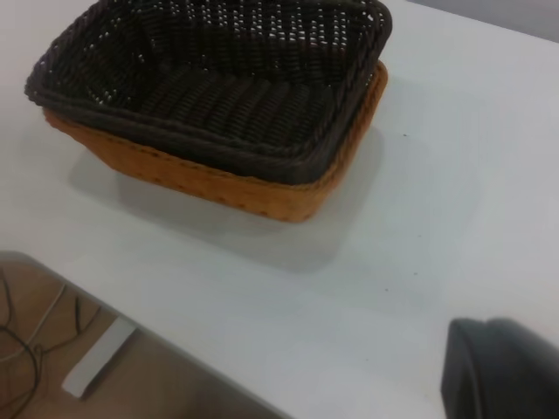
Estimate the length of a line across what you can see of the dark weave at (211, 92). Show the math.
Physical size ≈ 30.5 cm
Edges: (26, 92), (363, 92)
Size in pixels = 363 - 26 = 337 px
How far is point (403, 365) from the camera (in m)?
0.443
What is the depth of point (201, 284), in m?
0.502
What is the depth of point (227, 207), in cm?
55.3
